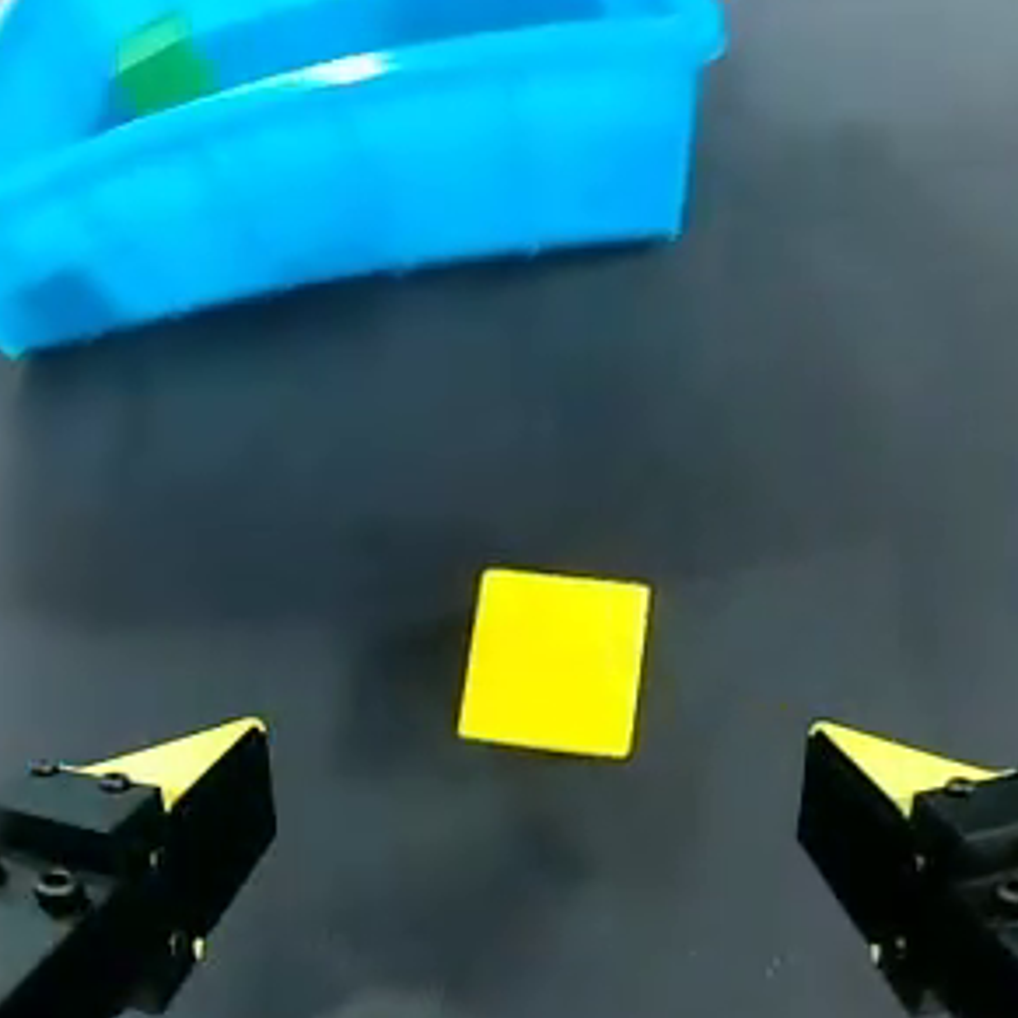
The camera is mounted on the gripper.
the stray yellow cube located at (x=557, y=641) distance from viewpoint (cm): 12.4
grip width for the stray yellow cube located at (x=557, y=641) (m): 0.029
